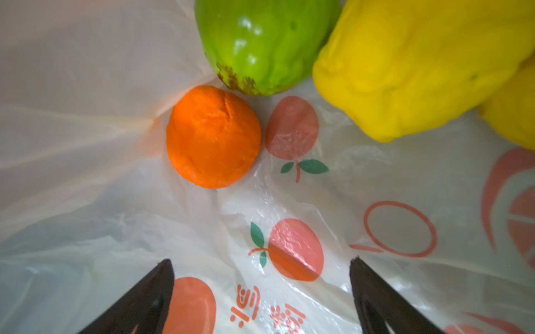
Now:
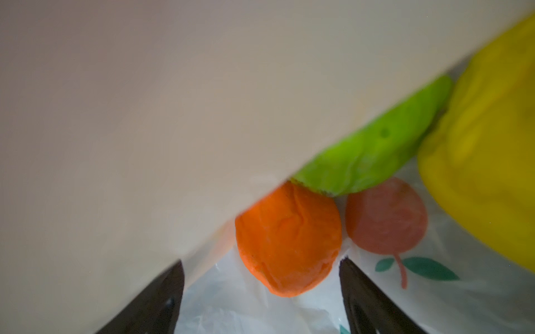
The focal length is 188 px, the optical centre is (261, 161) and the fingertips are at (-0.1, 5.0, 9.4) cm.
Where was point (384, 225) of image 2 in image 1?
[290, 136]
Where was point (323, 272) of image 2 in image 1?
[240, 167]
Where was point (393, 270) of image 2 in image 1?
[292, 170]
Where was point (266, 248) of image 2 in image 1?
[194, 141]
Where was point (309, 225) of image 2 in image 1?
[234, 122]
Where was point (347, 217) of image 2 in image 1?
[266, 132]
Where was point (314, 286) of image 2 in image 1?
[232, 182]
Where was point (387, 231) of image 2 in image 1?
[291, 140]
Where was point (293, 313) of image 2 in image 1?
[214, 219]
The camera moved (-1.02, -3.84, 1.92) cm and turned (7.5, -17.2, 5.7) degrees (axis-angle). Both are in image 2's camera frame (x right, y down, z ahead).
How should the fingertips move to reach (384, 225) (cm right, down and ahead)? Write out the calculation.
Same point in image 1: (290, 136)
Lens distortion: small, but non-square pixels can throw off triangulation
Depth by eye ≈ 10.9 cm
Right of the camera ≈ 7.2 cm
Down from the camera ≈ 3.4 cm
Offset = (right, down, depth) − fingertips = (7.2, 3.4, 10.9) − (-0.1, 5.0, 9.4) = (7.3, -1.6, 1.5) cm
Between the fingers? no
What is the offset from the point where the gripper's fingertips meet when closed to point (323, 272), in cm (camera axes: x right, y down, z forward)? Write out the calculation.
Same point in image 1: (240, 167)
Lens distortion: small
Without the rotation = (240, 167) rotated by (-7.5, 17.2, -5.7) degrees = (299, 192)
Disparity in y = 192 − 272 = -80 px
Pixels from centre = 192 − 161 = 31 px
Depth = (focal length × move down − pixels from centre × move ahead) ÷ disparity = (188 × (-3.84) − 31 × 1.92) ÷ (-80) = (-721.92 − 59.52) ÷ (-80) = -781.44 ÷ (-80) = 9.8 cm
Right of the camera ≈ 3.2 cm
Down from the camera ≈ 5.4 cm
Offset = (right, down, depth) − fingertips = (3.2, 5.4, 9.8) − (-0.1, 5.0, 9.4) = (3.3, 0.4, 0.4) cm
Between the fingers? maybe
